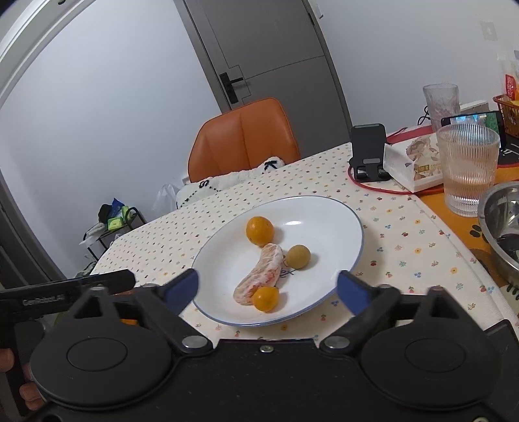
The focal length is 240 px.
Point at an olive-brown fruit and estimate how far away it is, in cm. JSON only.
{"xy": [297, 256], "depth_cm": 25.8}
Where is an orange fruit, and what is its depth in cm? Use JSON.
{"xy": [259, 230], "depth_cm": 31.3}
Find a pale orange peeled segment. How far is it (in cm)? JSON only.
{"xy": [263, 273], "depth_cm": 24.9}
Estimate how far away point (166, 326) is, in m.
0.06
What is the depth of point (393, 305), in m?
0.07
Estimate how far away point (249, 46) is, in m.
1.38
